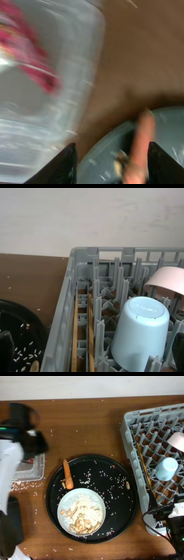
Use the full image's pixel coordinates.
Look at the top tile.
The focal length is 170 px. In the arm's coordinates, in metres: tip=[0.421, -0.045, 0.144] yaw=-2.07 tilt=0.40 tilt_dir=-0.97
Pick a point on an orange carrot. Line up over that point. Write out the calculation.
Orange carrot: at (140, 145)
Spot straight below the gripper: (94, 104)
Gap right in the picture ≈ 0.063 m
Gap up in the picture ≈ -0.058 m
Picture right, in the arm's axes = (cos(yaw), sin(yaw)) = (cos(-2.07), sin(-2.07)) = (-0.479, -0.878)
Picture up, in the arm's axes = (-sin(yaw), cos(yaw)) = (0.878, -0.479)
Move = gap right × picture right + gap up × picture up = 0.063 × (-0.479, -0.878) + (-0.058) × (0.878, -0.479) = (-0.081, -0.028) m
Goal = tip + move = (0.421, -0.045) + (-0.081, -0.028) = (0.340, -0.073) m
Length of the move = √((-0.081)² + (-0.028)²) = 0.086 m
Lined up before moving (within 0.02 m)? 0.086 ≥ 0.02, so no
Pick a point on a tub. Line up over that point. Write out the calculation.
Tub: at (84, 87)
Spot straight below the gripper: (94, 104)
Gap right in the picture ≈ -0.014 m
Gap up in the picture ≈ 0.026 m
Picture right, in the arm's axes = (cos(yaw), sin(yaw)) = (cos(-2.07), sin(-2.07)) = (-0.479, -0.878)
Picture up, in the arm's axes = (-sin(yaw), cos(yaw)) = (0.878, -0.479)
Move = gap right × picture right + gap up × picture up = -0.014 × (-0.479, -0.878) + 0.026 × (0.878, -0.479) = (0.030, 0.000) m
Goal = tip + move = (0.421, -0.045) + (0.030, 0.000) = (0.451, -0.045) m
Length of the move = √(0.030² + 0.000²) = 0.030 m
Lined up before moving (within 0.02 m)? 0.030 ≥ 0.02, so no
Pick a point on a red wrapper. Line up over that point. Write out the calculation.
Red wrapper: at (27, 51)
Spot straight below the gripper: (94, 104)
Gap right in the picture ≈ -0.085 m
Gap up in the picture ≈ 0.072 m
Picture right, in the arm's axes = (cos(yaw), sin(yaw)) = (cos(-2.07), sin(-2.07)) = (-0.479, -0.878)
Picture up, in the arm's axes = (-sin(yaw), cos(yaw)) = (0.878, -0.479)
Move = gap right × picture right + gap up × picture up = -0.085 × (-0.479, -0.878) + 0.072 × (0.878, -0.479) = (0.104, 0.040) m
Goal = tip + move = (0.421, -0.045) + (0.104, 0.040) = (0.525, -0.005) m
Length of the move = √(0.104² + 0.040²) = 0.111 m
Lined up before moving (within 0.02 m)? 0.111 ≥ 0.02, so no
